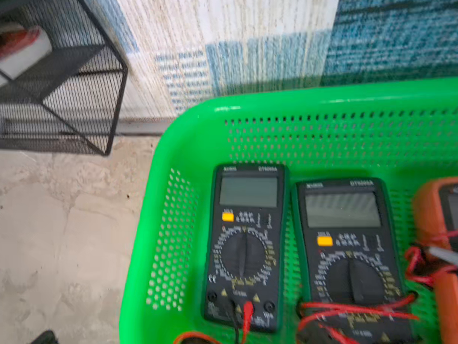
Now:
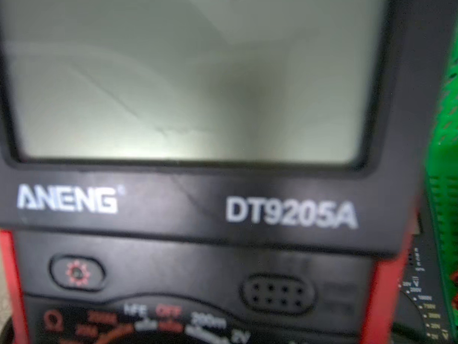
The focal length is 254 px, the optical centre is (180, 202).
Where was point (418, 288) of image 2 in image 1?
[379, 262]
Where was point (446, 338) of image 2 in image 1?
[399, 294]
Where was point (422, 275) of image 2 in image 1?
[382, 254]
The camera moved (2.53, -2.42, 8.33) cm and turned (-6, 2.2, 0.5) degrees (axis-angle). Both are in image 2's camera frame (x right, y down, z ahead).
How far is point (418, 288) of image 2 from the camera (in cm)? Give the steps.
Match in image 1: (379, 262)
Lens distortion: small, but non-square pixels can throw off triangulation
Depth: about 15.2 cm
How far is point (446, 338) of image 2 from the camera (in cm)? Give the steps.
Match in image 1: (399, 294)
Lens distortion: small, but non-square pixels can throw off triangulation
Depth: about 14.3 cm
